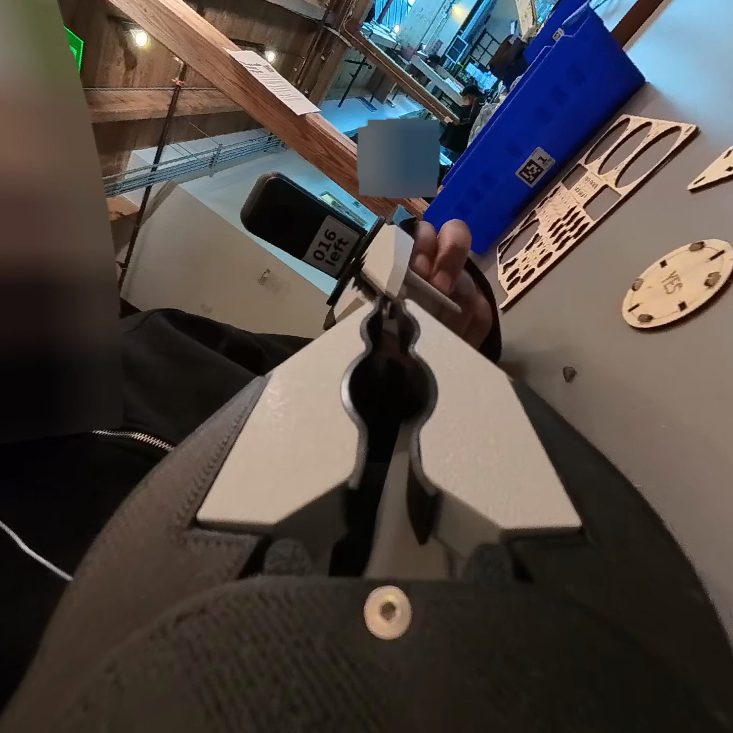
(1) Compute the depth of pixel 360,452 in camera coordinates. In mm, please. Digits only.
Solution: 77
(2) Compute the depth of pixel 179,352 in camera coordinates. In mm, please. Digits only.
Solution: 392
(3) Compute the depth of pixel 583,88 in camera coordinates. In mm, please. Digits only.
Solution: 406
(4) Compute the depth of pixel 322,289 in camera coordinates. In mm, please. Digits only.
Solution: 4164
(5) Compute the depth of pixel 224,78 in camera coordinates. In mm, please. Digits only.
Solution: 1859
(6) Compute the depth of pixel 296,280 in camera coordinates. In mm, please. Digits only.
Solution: 4174
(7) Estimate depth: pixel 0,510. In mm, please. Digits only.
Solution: 268
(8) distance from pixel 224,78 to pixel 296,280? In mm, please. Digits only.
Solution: 2364
